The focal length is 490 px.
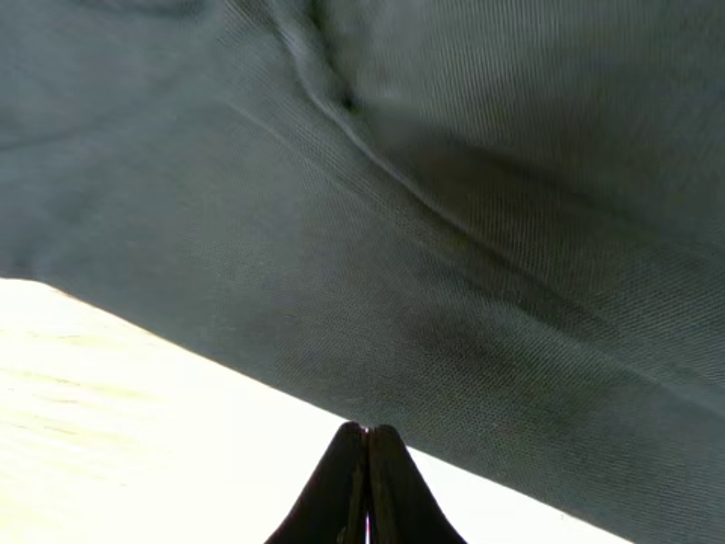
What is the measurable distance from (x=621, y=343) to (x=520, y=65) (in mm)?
75

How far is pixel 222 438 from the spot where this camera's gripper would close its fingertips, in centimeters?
9.7

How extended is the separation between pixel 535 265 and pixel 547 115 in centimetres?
3.8

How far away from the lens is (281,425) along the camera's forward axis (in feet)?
0.542

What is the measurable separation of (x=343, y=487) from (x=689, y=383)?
4.07 inches

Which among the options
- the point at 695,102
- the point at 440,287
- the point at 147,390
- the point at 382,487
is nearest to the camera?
the point at 382,487

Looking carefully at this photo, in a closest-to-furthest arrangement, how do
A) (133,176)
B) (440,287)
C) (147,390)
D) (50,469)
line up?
(440,287) < (133,176) < (147,390) < (50,469)

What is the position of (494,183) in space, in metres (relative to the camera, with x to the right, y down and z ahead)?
(0.035, -0.023, 0.128)

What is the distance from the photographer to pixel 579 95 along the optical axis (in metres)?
0.117

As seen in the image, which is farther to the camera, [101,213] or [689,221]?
[101,213]

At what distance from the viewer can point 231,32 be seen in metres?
0.139

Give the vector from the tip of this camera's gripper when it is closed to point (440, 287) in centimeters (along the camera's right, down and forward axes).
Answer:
(2.2, -3.0, 4.3)

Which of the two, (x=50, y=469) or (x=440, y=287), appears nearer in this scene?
(x=440, y=287)

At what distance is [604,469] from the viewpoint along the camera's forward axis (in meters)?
0.136

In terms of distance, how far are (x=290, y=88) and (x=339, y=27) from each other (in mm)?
21

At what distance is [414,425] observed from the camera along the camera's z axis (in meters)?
0.150

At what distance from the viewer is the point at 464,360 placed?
14.1cm

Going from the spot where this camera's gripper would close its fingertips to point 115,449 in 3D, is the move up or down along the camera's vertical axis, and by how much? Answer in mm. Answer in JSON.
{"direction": "down", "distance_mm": 35}

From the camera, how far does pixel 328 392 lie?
0.157 m

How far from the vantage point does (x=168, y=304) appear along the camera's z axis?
0.168 metres

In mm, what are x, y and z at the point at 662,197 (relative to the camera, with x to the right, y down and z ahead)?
(72, -18, 117)

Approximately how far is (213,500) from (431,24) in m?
0.175

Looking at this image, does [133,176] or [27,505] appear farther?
[27,505]

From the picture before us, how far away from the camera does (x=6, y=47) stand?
0.163 meters

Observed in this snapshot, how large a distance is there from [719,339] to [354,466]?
101 millimetres

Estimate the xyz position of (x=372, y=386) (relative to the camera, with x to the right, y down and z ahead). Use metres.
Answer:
(0.003, 0.035, 0.152)

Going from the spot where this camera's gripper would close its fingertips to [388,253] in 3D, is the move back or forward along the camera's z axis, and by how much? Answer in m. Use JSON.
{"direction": "forward", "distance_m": 0.045}
